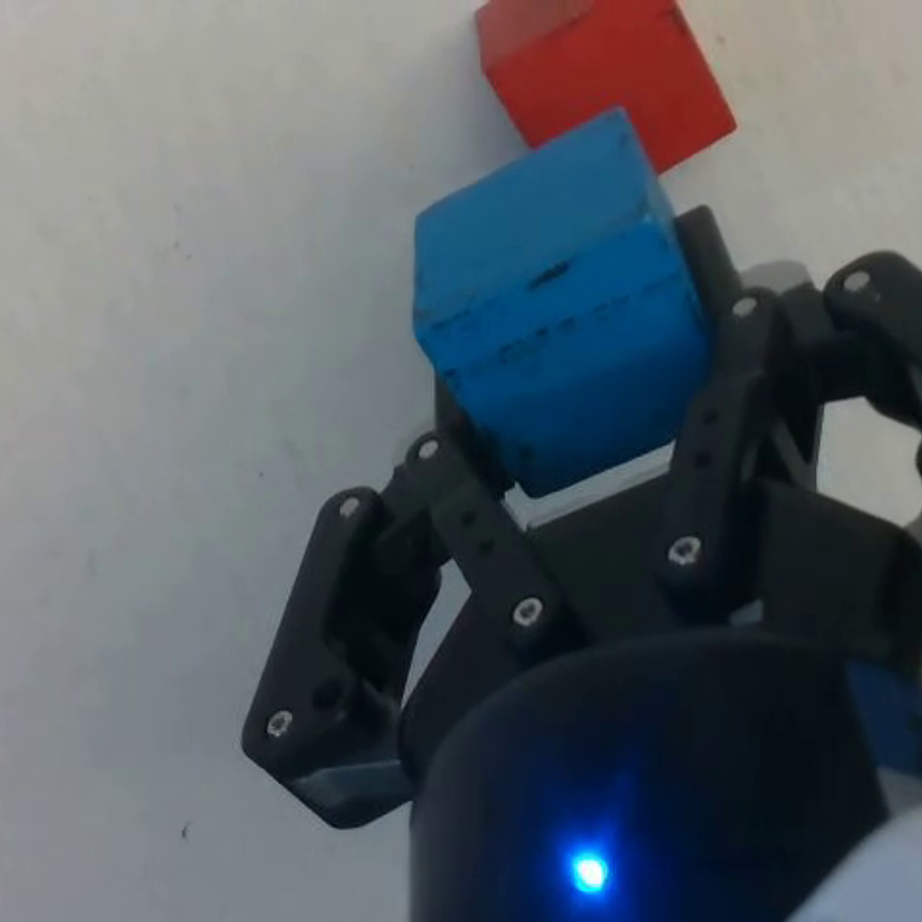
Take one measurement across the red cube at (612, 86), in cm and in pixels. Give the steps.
Actual size ≈ 5.8 cm
Edge pixels: (490, 86), (719, 86)
Size in the image = 719 − 490 = 229 px
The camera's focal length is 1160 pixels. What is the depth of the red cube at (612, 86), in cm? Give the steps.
Distance from the camera = focal length × actual size / size in the image = 1160 × 5.8 / 229 = 29.4 cm
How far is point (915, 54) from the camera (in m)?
0.344
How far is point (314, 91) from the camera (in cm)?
34.7
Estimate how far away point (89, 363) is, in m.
0.404
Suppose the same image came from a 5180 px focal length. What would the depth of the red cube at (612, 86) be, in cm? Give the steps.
Distance from the camera = focal length × actual size / size in the image = 5180 × 5.8 / 229 = 131.2 cm
